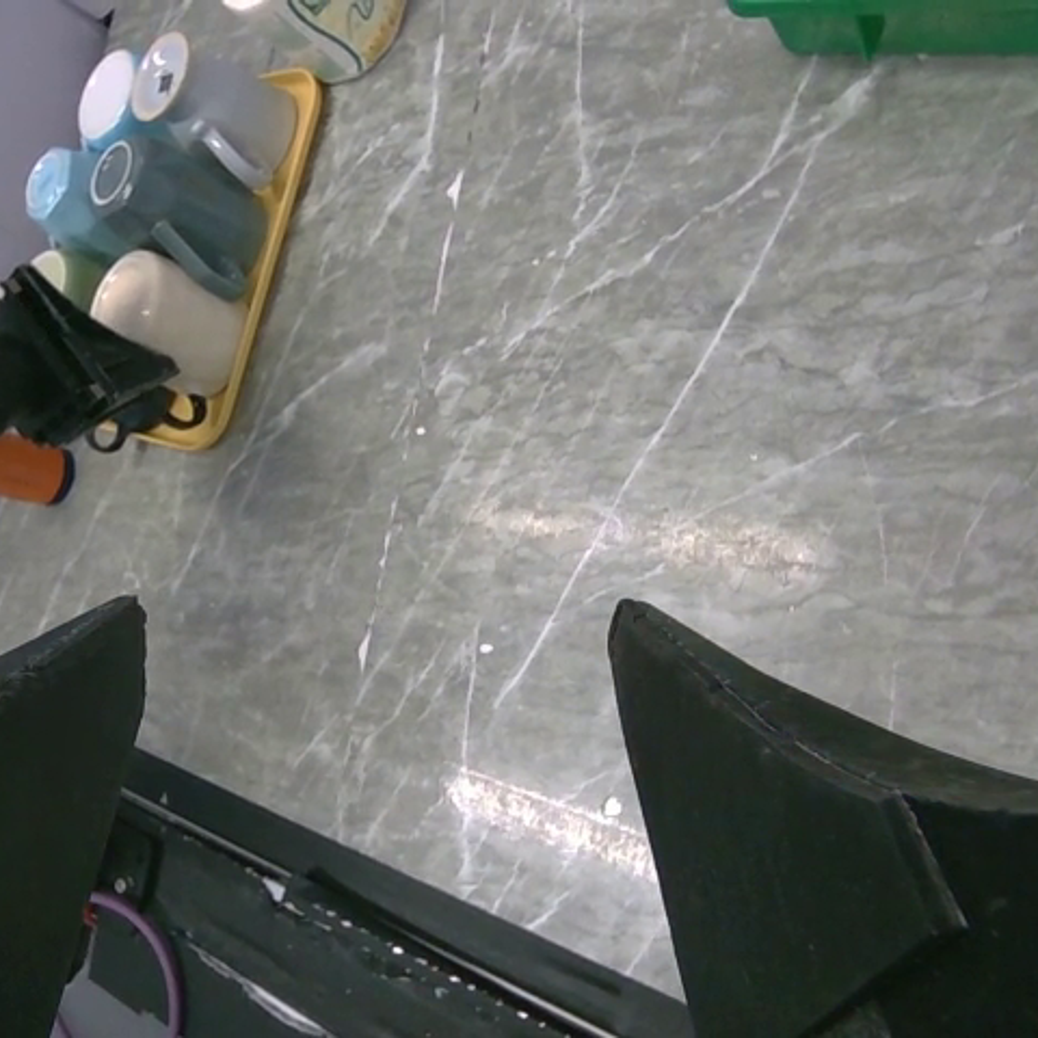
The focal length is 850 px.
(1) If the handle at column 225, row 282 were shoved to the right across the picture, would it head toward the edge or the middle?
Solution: The middle.
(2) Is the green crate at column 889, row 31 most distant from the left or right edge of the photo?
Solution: Left.
